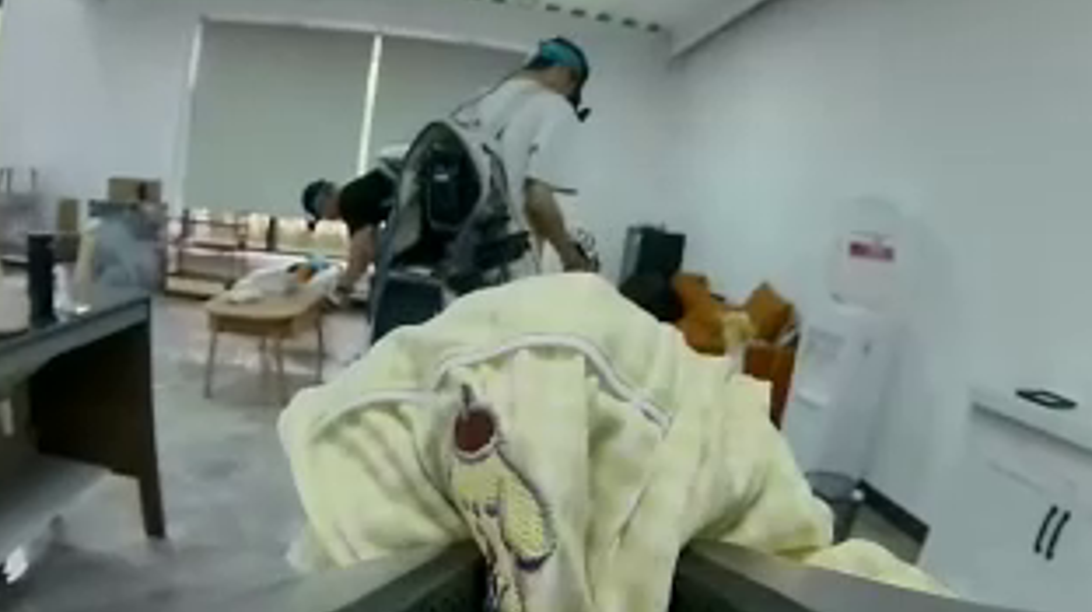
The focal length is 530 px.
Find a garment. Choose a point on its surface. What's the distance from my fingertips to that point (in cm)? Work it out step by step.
Where the fingertips would meet: at (591, 532), depth ≈ 11.0 cm
Garment: at (523, 120), depth ≈ 135.8 cm
Ahead = object depth - fingertip depth = 135.8 - 11.0 = 124.8 cm
Right of the fingertips ≈ -9.3 cm
Down from the fingertips ≈ -49.8 cm
Straight-line distance = √(ahead² + right² + down²) = √(124.8² + (-9.3)² + (-49.8)²) = 134.7 cm
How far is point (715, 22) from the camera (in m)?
3.574
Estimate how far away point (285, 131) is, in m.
3.651
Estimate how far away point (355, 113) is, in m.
3.704
